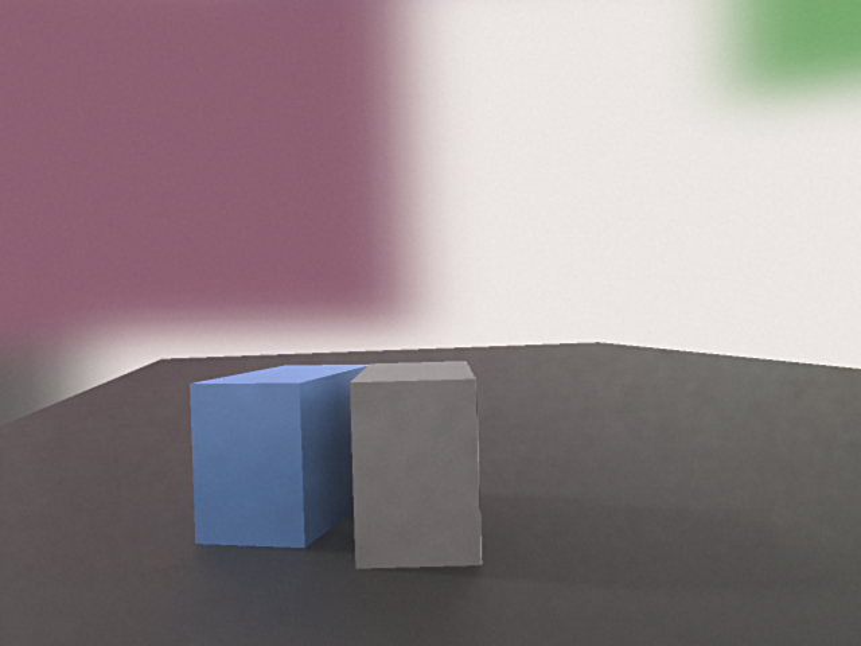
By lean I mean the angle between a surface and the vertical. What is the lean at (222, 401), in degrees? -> 0
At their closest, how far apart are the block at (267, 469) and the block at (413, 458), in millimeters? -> 7
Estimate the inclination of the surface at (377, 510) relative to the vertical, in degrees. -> 0
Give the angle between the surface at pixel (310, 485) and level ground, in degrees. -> 90
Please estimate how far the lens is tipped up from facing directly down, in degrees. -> 89
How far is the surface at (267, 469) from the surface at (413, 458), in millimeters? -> 71
